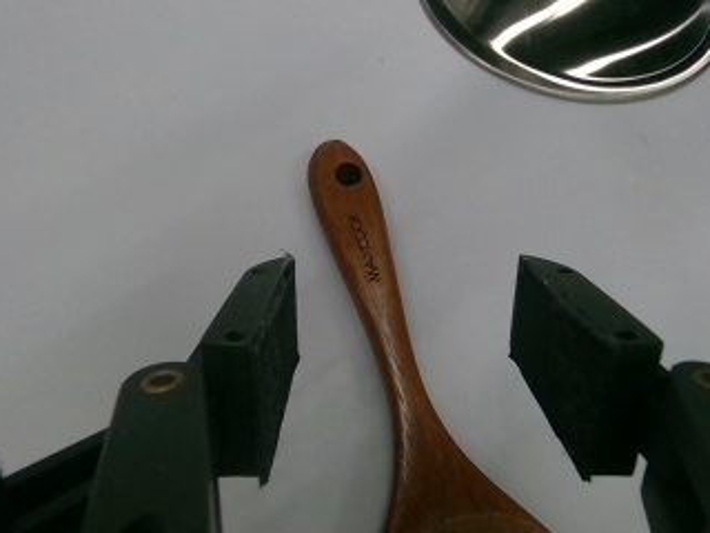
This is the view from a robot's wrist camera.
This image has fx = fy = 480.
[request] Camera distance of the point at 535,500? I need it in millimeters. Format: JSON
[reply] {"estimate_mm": 141}
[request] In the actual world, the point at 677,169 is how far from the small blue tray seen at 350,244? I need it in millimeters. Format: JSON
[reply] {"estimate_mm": null}
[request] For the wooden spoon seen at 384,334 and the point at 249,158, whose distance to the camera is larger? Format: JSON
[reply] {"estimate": "point at 249,158"}
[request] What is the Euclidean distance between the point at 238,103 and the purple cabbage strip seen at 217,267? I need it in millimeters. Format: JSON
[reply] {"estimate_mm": null}
